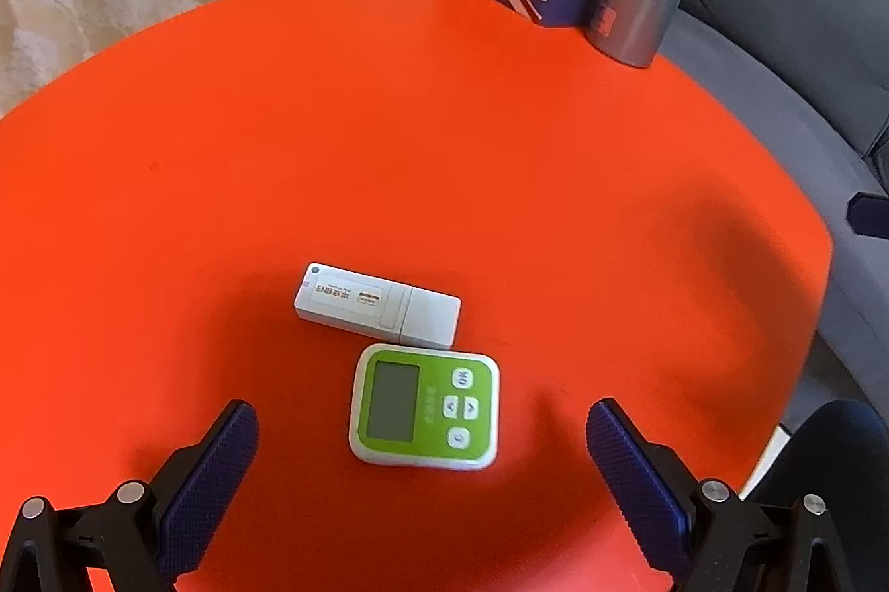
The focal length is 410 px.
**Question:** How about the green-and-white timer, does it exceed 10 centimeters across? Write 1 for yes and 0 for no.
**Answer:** 0

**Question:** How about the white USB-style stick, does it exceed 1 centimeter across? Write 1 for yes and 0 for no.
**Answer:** 1

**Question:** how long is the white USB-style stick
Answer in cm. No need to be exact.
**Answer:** about 6 centimeters

